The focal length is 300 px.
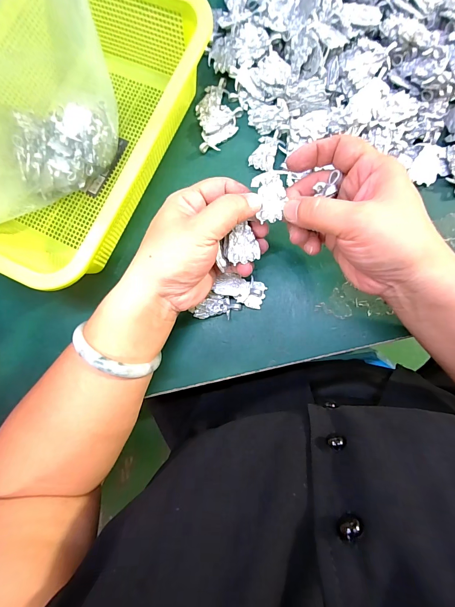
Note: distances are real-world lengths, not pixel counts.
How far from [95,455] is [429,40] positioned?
0.43 m

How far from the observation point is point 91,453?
229 mm

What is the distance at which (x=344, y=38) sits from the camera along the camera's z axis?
0.26 metres

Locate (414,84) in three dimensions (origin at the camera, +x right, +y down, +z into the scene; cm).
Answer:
(16.2, -19.0, 26.1)

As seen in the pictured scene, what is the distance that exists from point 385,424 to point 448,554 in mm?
67

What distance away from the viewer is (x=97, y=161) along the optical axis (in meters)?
0.29

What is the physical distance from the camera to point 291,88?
272 mm

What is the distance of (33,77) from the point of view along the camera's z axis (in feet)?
0.96

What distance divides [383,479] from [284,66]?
0.33m

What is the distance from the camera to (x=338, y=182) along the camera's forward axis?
0.21 metres

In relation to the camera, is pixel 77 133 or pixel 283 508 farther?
pixel 77 133

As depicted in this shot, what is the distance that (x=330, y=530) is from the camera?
0.14 m

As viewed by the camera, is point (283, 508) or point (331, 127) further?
point (331, 127)

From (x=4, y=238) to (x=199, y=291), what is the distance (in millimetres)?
195

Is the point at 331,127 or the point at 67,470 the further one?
the point at 331,127

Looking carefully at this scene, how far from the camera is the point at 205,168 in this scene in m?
0.30

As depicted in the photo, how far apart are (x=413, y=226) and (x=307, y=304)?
0.361 ft

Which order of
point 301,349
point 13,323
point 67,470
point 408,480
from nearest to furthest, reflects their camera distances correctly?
point 408,480 < point 67,470 < point 301,349 < point 13,323

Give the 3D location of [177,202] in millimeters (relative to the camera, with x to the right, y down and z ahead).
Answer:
(-36, -72, 216)

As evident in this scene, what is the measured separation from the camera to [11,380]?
0.29m

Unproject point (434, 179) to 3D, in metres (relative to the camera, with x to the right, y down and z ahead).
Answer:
(0.184, -0.110, 0.268)

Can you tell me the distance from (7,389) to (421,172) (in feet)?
1.43

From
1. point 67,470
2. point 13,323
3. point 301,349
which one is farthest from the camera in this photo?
point 13,323
